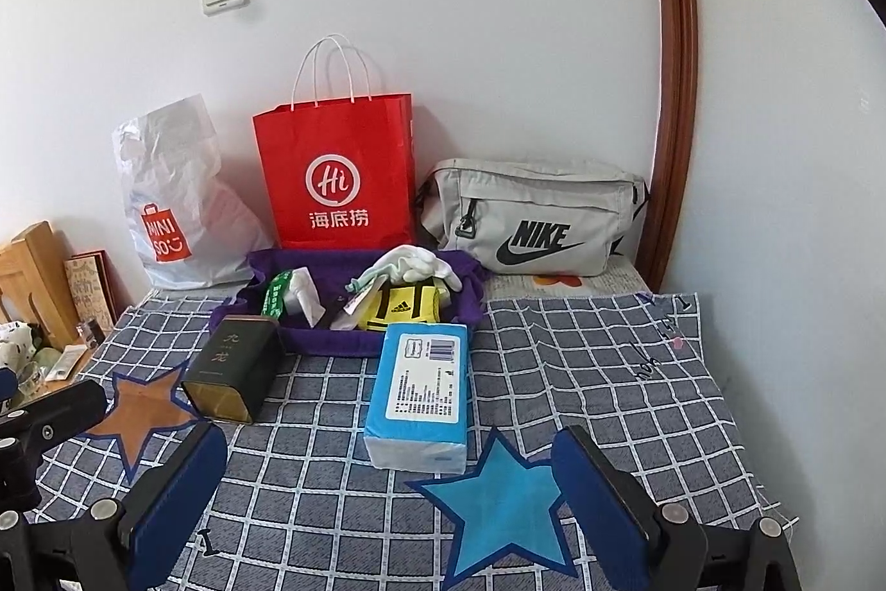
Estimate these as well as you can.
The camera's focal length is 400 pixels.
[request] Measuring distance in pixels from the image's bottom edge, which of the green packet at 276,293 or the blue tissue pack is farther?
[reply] the green packet
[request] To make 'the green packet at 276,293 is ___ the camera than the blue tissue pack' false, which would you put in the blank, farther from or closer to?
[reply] closer to
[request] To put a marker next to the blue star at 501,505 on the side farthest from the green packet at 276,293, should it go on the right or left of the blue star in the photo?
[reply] right
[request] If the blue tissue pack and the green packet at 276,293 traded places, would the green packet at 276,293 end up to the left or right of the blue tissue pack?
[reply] right
